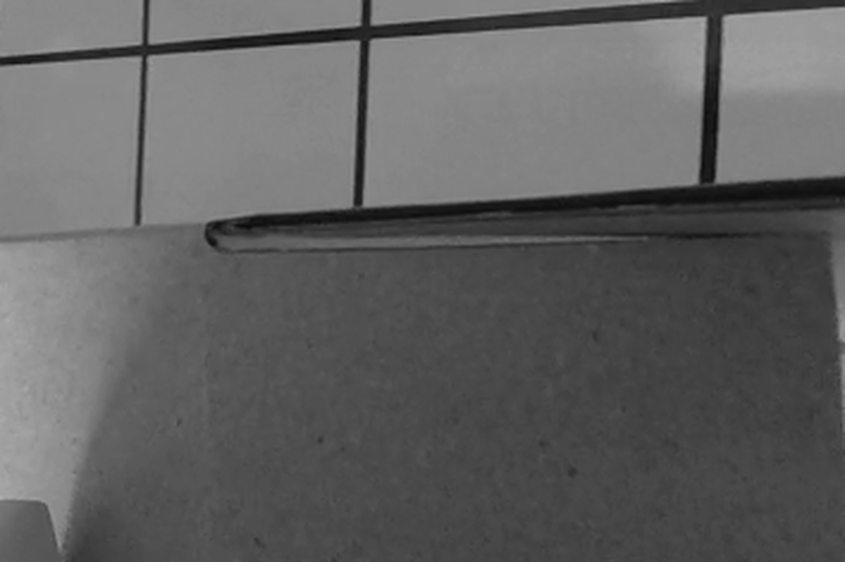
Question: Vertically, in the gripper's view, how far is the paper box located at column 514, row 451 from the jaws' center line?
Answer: 1.1 inches up

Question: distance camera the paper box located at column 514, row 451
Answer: 2.5 inches

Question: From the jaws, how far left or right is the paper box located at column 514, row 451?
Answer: 0.4 inches to the right

